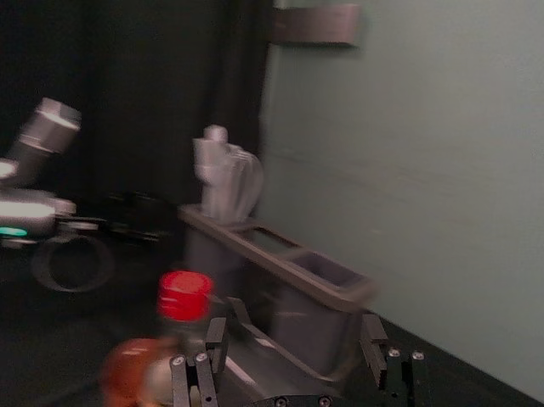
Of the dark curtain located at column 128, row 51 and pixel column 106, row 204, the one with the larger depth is the dark curtain located at column 128, row 51.
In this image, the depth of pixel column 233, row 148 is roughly 41.6 cm.
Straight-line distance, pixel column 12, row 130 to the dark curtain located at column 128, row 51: 31.3 cm.
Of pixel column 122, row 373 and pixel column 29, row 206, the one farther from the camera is pixel column 29, row 206.
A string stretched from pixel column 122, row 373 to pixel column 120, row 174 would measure 67.6 cm.
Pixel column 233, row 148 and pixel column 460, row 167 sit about 54.5 cm from each other.
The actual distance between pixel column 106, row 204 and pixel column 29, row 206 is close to 9.7 cm.
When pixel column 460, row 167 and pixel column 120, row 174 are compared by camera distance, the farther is pixel column 120, row 174.
